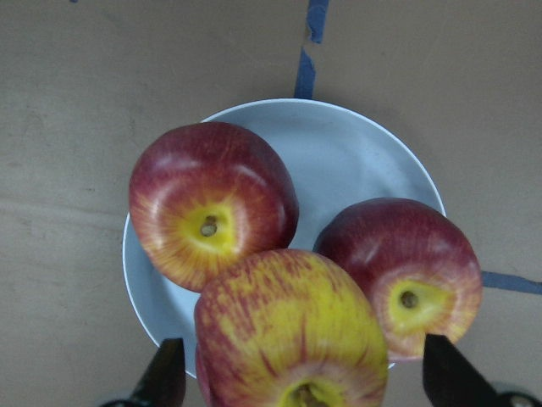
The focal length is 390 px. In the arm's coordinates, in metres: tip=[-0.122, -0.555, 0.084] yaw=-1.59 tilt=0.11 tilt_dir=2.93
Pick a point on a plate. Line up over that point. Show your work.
Plate: pixel (356, 153)
Going straight down, the gripper lands at: (295, 272)
Gap right in the picture ~ 0.034 m
Gap up in the picture ~ 0.074 m
Picture right, in the arm's axes = (cos(yaw), sin(yaw)) = (cos(-1.59), sin(-1.59)) = (-0.019, -1.000)
Picture up, in the arm's axes = (-sin(yaw), cos(yaw)) = (1.000, -0.019)
Move = gap right * picture right + gap up * picture up = 0.034 * (-0.019, -1.000) + 0.074 * (1.000, -0.019) = (0.073, -0.035) m
Goal = tip + move = (-0.122, -0.555) + (0.073, -0.035) = (-0.049, -0.590) m
Length of the move = sqrt(0.073**2 + (-0.035)**2) = 0.081 m
Lined up already (within 0.02 m)? 0.081 >= 0.02, so no
